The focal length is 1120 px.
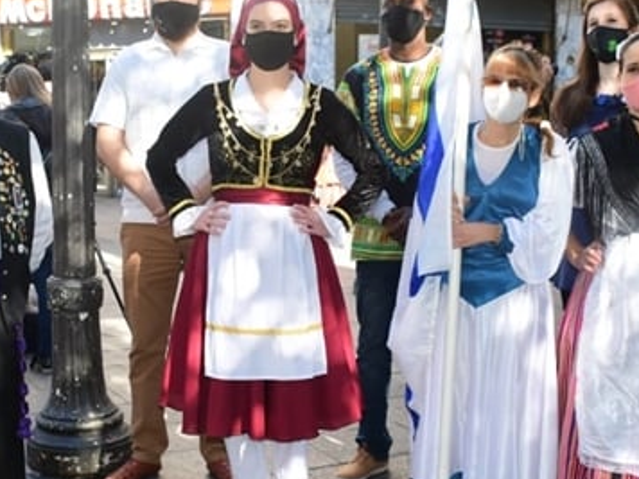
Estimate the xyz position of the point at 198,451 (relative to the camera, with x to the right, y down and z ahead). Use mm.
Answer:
(-601, 1052, 5516)

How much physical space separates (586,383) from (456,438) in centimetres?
49

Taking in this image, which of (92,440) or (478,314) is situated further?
(92,440)

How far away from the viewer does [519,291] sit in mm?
3937

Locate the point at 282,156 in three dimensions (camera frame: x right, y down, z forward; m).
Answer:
(-0.13, -0.29, 4.00)

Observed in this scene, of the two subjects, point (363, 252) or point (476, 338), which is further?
point (363, 252)

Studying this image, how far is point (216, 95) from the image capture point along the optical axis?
13.3 feet

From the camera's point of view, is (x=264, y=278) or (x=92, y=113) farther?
(x=92, y=113)

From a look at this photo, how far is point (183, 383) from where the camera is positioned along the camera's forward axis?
4.14 metres

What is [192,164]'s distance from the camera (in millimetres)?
4159

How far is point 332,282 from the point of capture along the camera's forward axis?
13.6 feet

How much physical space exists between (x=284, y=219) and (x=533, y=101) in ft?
3.10

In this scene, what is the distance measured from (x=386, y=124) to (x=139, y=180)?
1062 millimetres

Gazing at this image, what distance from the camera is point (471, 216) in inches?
156

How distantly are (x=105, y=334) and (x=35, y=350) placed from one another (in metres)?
0.89

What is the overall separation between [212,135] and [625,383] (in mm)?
1660

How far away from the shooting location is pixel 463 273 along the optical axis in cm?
401

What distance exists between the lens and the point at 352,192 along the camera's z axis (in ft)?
13.9

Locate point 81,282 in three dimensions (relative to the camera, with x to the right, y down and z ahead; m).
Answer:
(-1.08, 0.20, 5.04)

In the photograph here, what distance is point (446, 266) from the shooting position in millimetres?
3856

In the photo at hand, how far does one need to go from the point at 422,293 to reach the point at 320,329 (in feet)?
1.31
